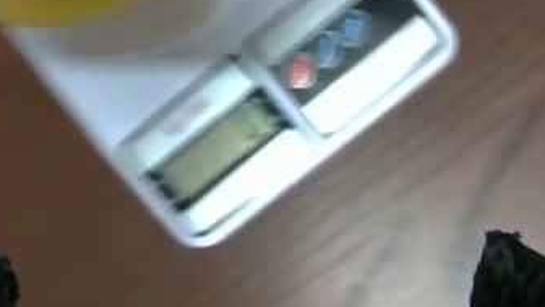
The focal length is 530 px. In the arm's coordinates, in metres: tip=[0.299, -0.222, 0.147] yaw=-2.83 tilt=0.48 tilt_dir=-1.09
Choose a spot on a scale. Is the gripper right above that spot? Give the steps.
Scale: at (258, 86)
Where the gripper would land: (269, 167)
Error right in the picture ≈ -0.005 m
Error up in the picture ≈ 0.036 m
Picture right, in the arm's axes = (cos(yaw), sin(yaw)) = (cos(-2.83), sin(-2.83)) = (-0.952, -0.307)
Picture up, in the arm's axes = (-sin(yaw), cos(yaw)) = (0.307, -0.952)
Move = error right × picture right + error up × picture up = -0.005 × (-0.952, -0.307) + 0.036 × (0.307, -0.952) = (0.016, -0.033) m
Target = tip + move = (0.299, -0.222) + (0.016, -0.033) = (0.315, -0.255) m
Length of the move = √(0.016² + (-0.033)²) = 0.037 m
Lined up (within 0.02 m)? 0.037 ≥ 0.02, so no
